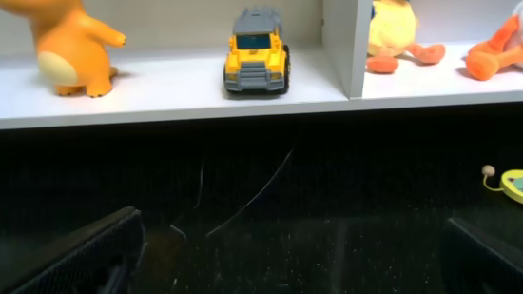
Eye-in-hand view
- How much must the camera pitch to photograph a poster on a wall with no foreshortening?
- 35 deg
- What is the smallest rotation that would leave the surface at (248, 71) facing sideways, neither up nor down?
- 15 deg
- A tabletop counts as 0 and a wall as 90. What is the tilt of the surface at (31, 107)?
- 0 deg
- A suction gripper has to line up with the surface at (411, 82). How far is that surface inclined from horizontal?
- 2 deg
